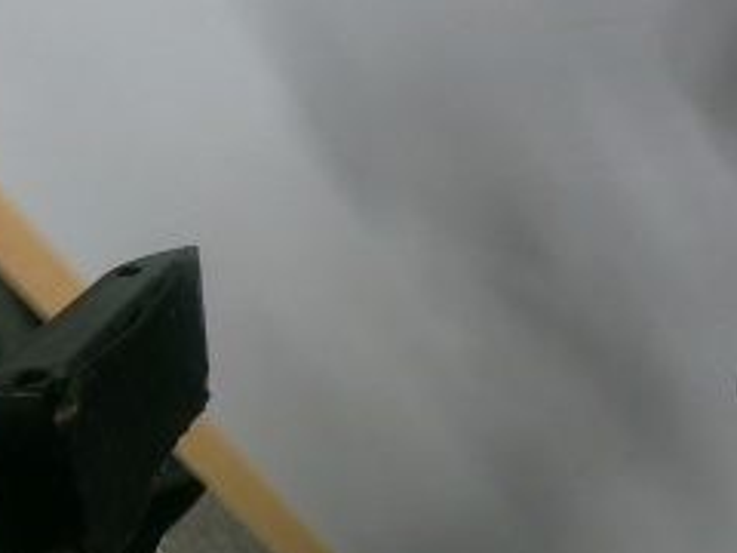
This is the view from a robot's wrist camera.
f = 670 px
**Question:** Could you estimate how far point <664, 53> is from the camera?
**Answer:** Maybe 13.1 centimeters.

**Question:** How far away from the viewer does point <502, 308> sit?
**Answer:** 15.8 centimeters or so.

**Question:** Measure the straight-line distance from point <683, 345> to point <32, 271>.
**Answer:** Roughly 16.0 centimeters.

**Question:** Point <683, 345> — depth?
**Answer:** It's 15.5 centimeters away.

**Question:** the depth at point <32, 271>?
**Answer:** Around 17.1 centimeters.

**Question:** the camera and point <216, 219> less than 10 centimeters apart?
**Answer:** Nope.

